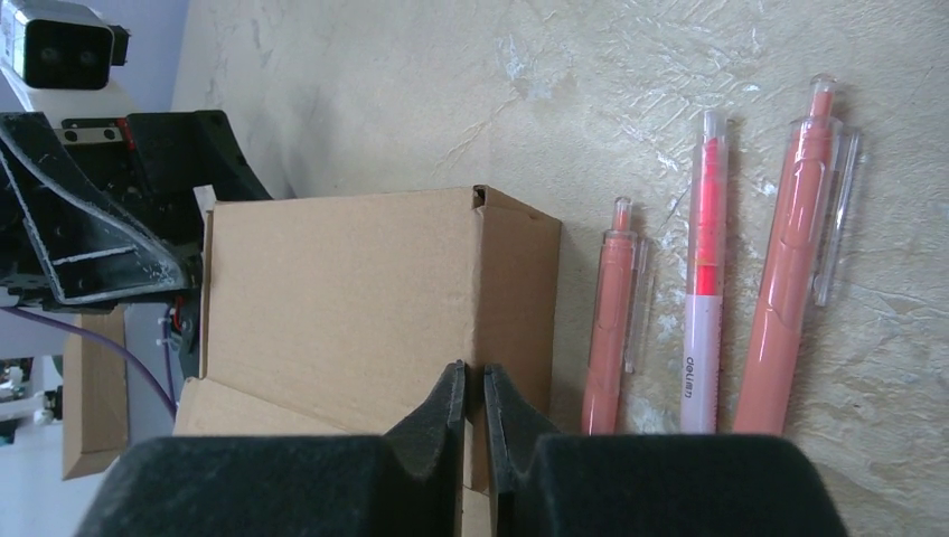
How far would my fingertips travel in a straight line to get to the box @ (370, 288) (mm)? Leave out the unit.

52

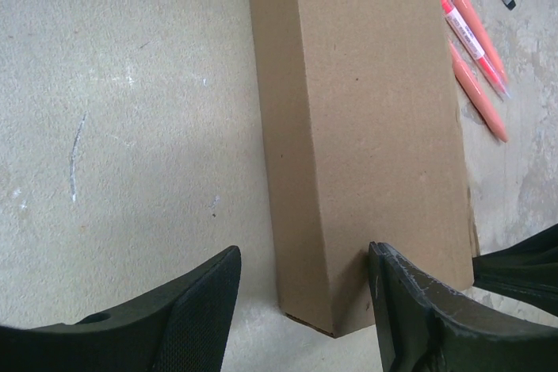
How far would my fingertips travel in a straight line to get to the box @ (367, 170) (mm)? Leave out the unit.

43

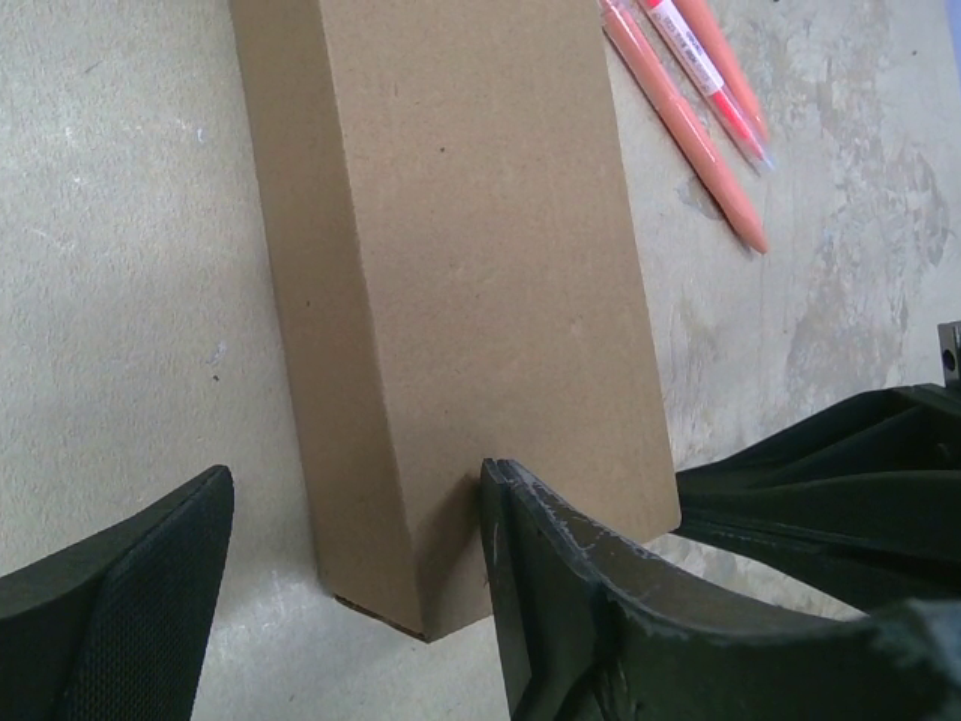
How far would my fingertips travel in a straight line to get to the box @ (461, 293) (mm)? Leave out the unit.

47

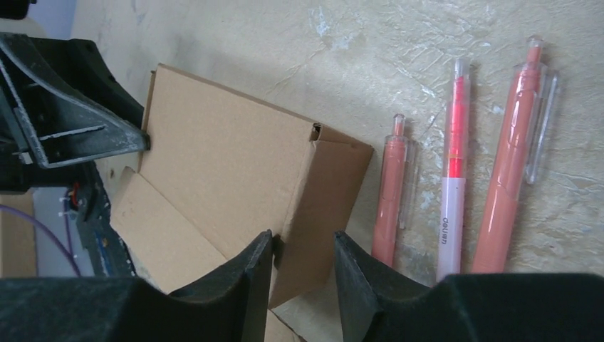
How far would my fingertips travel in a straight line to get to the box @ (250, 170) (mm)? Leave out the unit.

44

